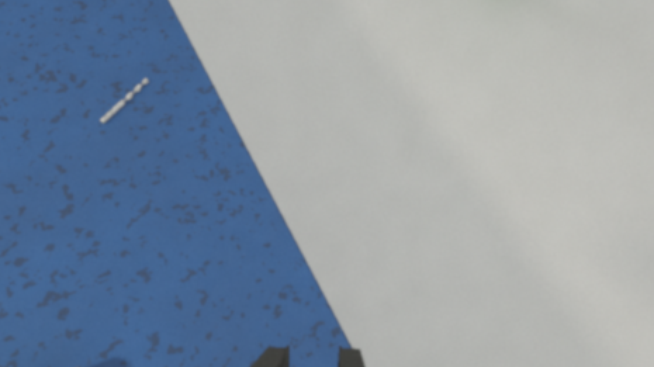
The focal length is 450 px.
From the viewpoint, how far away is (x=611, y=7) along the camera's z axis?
79.73 inches

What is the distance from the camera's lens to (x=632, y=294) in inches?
47.40

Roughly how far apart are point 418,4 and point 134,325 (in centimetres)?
172.1

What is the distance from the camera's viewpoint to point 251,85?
1.340 m

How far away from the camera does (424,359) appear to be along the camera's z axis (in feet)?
3.302

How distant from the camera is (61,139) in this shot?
0.319 metres

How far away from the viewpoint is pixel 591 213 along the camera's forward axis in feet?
4.372

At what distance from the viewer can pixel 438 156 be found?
133.3cm

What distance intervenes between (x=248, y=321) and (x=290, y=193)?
895 millimetres

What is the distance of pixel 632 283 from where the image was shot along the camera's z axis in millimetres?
1224

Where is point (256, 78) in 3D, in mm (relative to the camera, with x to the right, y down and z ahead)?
(-210, -318, 1359)

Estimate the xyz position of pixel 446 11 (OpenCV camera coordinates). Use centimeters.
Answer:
(47.2, -67.6, 174.0)

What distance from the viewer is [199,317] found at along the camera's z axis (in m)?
0.274

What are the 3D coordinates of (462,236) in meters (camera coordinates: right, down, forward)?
(0.366, 0.145, 1.198)
